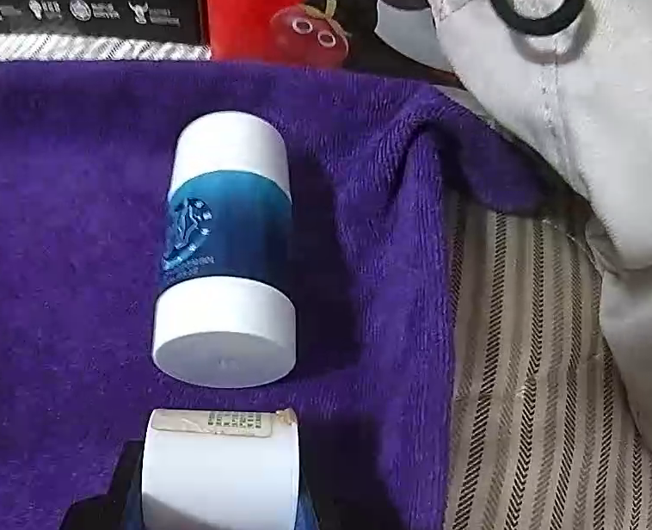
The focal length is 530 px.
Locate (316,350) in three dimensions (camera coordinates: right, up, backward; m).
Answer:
(-0.003, -0.024, -0.151)

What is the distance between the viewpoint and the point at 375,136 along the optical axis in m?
0.17

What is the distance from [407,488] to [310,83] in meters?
0.13

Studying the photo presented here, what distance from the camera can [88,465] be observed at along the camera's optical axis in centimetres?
12.4

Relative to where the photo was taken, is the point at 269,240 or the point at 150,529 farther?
the point at 269,240

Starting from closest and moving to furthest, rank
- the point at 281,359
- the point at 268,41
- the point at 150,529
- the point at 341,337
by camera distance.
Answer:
the point at 150,529 < the point at 281,359 < the point at 341,337 < the point at 268,41

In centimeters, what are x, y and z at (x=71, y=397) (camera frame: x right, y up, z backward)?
(-7.2, -3.7, -13.4)

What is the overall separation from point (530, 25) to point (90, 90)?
0.485 ft

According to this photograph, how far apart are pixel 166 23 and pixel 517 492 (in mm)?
245

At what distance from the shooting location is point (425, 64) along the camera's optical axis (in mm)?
199

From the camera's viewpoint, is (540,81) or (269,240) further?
(269,240)

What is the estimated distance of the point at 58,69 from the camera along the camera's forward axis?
0.558 ft

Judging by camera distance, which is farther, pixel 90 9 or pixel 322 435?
pixel 90 9

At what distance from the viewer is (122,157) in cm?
18.2

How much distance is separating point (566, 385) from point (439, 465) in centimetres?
7.9

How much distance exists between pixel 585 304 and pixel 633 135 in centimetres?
9.4

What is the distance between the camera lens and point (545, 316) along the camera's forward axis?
17.4 centimetres

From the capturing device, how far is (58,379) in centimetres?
13.7

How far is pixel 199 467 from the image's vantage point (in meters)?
0.09

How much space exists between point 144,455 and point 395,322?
7.3 centimetres

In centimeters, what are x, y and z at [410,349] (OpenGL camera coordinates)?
(2.1, -2.0, -12.6)

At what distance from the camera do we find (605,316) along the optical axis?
15.6cm

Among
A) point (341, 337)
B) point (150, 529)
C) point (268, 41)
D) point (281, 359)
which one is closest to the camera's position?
point (150, 529)
